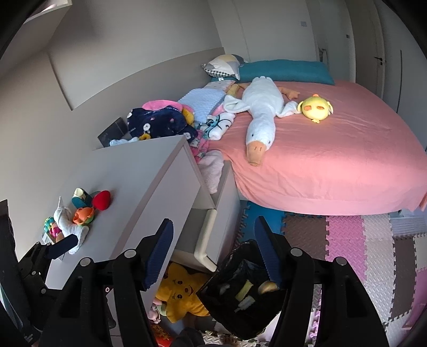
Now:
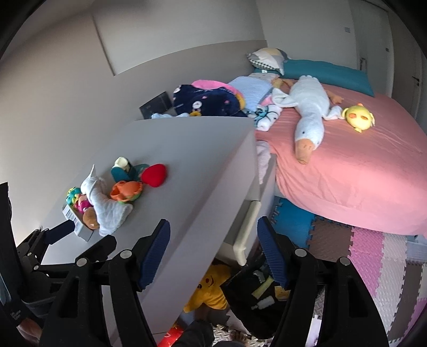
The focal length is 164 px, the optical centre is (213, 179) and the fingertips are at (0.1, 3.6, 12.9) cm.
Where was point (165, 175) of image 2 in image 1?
[110, 199]
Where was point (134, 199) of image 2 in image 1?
[89, 221]
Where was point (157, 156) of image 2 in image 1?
[106, 183]
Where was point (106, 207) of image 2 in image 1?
[70, 230]
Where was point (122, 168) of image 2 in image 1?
[79, 197]
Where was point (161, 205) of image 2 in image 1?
[108, 224]
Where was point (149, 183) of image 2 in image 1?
[98, 207]
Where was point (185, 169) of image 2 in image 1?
[124, 192]
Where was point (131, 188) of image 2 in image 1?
[86, 213]
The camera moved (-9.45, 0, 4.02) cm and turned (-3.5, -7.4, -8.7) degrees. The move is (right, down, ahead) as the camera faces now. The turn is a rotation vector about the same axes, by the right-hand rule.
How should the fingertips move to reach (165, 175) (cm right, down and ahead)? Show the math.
Match in image 1: (110, 199)
Lens distortion: too large to triangulate
Depth by eye ≈ 27.4 cm
Right of the camera ≈ -8.3 cm
Down from the camera ≈ -0.8 cm
Offset = (right, down, depth) - fingertips = (-8.3, -0.8, 27.4) - (0.1, 3.6, 12.9) = (-8.4, -4.4, 14.5) cm
Between the fingers? no
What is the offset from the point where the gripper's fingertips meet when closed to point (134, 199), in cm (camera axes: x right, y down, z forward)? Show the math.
Match in image 1: (89, 221)
Lens distortion: too large to triangulate
Depth by eye ≈ 24.7 cm
Right of the camera ≈ -13.0 cm
Down from the camera ≈ 3.2 cm
Offset = (right, down, depth) - fingertips = (-13.0, 3.2, 24.7) - (0.1, 3.6, 12.9) = (-13.1, -0.4, 11.8) cm
Between the fingers? no
